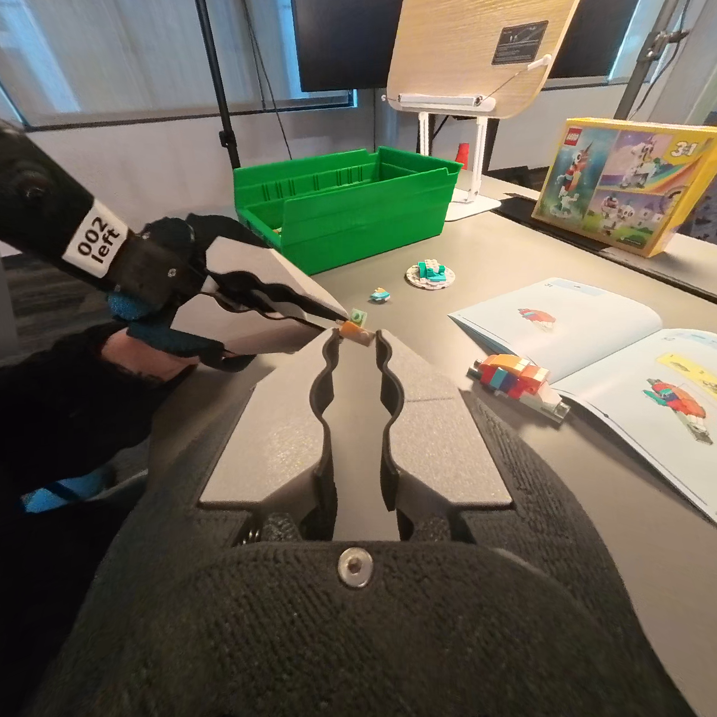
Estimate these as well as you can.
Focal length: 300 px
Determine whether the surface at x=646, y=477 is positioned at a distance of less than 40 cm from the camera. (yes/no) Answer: yes
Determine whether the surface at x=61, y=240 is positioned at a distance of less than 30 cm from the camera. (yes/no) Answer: yes
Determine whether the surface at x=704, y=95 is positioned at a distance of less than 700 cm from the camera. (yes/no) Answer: yes
